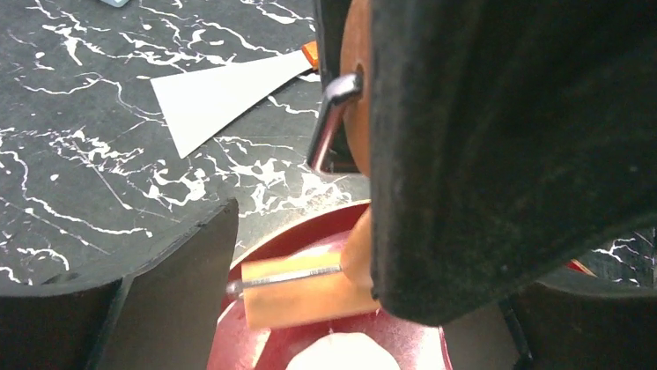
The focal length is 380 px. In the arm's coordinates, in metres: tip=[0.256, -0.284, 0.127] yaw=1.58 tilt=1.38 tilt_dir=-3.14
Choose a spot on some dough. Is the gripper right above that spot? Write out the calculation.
Dough: pixel (347, 351)
Spot straight below the gripper: (320, 273)
Offset right in the picture ≈ 0.016 m
Offset up in the picture ≈ -0.046 m
Picture right, in the arm's axes = (cos(yaw), sin(yaw)) = (cos(1.58), sin(1.58)) = (-0.009, 1.000)
Picture up, in the arm's axes = (-sin(yaw), cos(yaw)) = (-1.000, -0.009)
Move = offset right × picture right + offset up × picture up = 0.016 × (-0.009, 1.000) + (-0.046) × (-1.000, -0.009) = (0.046, 0.016) m
Goal = tip + move = (0.256, -0.284) + (0.046, 0.016) = (0.302, -0.268) m
Distance to move = √(0.046² + 0.016²) = 0.049 m
Lined up (within 0.02 m)? 0.049 ≥ 0.02, so no
